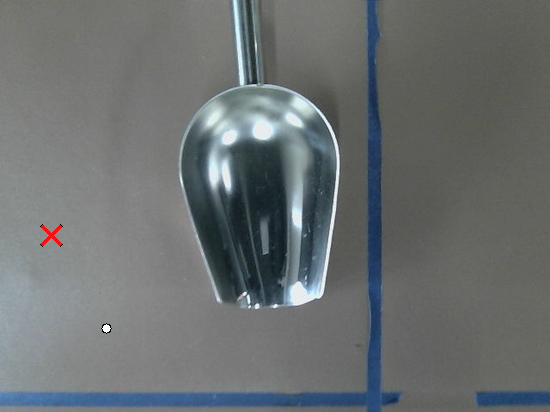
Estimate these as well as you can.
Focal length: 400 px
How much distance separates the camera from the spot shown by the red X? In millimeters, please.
289
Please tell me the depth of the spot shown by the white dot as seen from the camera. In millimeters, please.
288
